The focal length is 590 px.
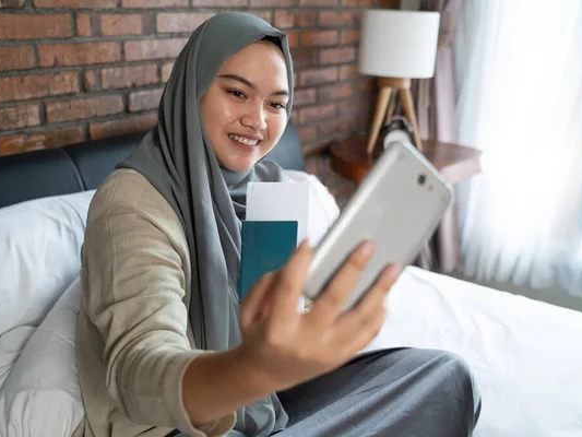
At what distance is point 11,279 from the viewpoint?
1.13 meters

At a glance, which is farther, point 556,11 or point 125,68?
point 556,11

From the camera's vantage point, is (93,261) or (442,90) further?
(442,90)

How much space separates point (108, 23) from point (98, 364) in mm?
1029

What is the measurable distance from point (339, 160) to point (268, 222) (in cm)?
126

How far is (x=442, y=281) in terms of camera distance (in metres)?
1.79

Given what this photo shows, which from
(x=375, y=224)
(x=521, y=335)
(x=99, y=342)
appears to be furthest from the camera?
(x=521, y=335)

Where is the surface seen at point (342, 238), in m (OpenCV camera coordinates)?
(0.05, 0.02, 0.54)

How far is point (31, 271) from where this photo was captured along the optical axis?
116 centimetres

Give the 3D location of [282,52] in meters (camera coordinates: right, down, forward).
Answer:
(-0.02, -0.33, 1.17)

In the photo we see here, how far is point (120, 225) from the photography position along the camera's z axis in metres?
0.81

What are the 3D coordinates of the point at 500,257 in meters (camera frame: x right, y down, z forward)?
(0.94, 0.17, 2.64)

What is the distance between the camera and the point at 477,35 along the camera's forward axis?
2.52m

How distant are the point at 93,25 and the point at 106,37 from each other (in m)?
0.05

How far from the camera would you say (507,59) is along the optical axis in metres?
2.45

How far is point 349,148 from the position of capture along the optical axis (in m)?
2.48

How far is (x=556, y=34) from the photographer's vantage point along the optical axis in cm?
232

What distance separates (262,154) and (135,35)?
0.76 meters

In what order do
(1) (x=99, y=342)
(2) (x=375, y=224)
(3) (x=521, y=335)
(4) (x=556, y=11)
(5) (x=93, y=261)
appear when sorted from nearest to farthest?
(2) (x=375, y=224) → (5) (x=93, y=261) → (1) (x=99, y=342) → (3) (x=521, y=335) → (4) (x=556, y=11)

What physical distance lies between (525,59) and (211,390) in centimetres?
228

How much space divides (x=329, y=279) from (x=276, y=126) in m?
0.70

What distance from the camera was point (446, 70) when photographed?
260 cm

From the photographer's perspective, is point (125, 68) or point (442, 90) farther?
point (442, 90)
